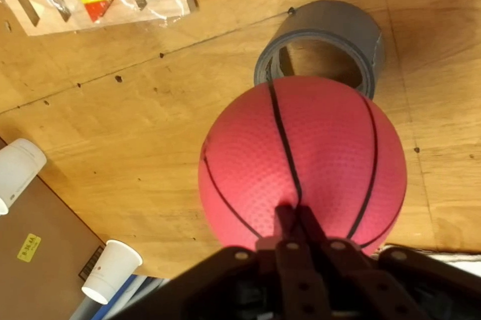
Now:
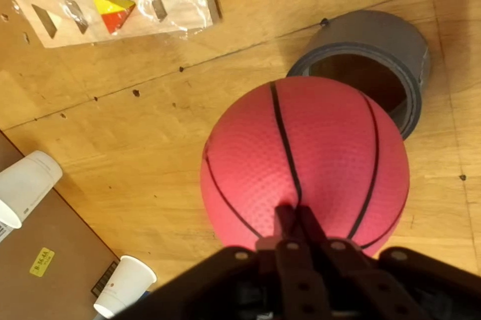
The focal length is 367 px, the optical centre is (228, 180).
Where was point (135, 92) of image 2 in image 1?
[118, 77]
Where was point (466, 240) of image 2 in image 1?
[422, 207]
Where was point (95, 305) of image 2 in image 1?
[83, 288]
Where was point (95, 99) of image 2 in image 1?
[78, 85]
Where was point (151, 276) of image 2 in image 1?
[137, 259]
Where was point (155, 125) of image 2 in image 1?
[137, 110]
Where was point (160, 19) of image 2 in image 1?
[141, 7]
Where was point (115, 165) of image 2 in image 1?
[99, 151]
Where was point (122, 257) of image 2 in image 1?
[108, 242]
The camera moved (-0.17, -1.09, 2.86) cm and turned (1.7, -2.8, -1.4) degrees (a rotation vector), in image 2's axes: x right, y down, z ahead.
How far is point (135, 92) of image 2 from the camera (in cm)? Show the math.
Same point in image 1: (118, 77)
Lens distortion: small
With the camera's turn undone = (118, 77) rotated by (-1.7, 2.8, 1.4) degrees = (140, 88)
Shift in x = 140 − 135 = 5 px, too small to triangulate
Depth by eye ≈ 40.5 cm
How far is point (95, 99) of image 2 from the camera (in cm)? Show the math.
Same point in image 1: (78, 85)
Lens distortion: small
With the camera's turn undone = (78, 85) rotated by (-1.7, 2.8, 1.4) degrees = (102, 95)
Shift in x = 102 − 95 = 7 px, too small to triangulate
Depth by eye ≈ 44.4 cm
